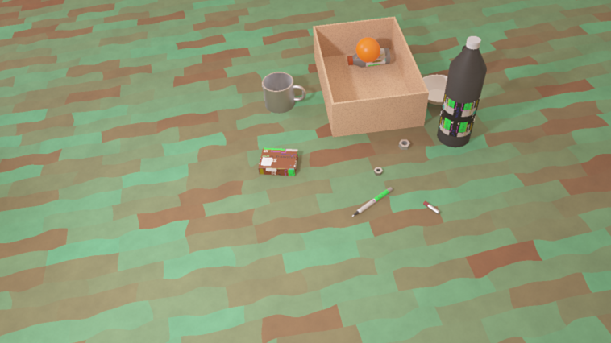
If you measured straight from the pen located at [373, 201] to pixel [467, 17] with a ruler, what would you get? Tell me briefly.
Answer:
0.91 metres
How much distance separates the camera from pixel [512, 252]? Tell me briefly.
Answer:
1.17 metres from the camera.
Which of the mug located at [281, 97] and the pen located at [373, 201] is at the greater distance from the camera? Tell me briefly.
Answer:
I'd go with the mug.
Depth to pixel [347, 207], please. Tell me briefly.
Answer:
I'd estimate 1.28 metres.
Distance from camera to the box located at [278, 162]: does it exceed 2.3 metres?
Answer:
nope
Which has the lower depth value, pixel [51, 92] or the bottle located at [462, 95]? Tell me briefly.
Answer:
Looks like the bottle located at [462, 95].
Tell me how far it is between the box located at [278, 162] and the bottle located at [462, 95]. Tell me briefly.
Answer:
Roughly 0.49 metres.
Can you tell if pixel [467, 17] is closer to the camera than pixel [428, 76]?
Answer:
nope
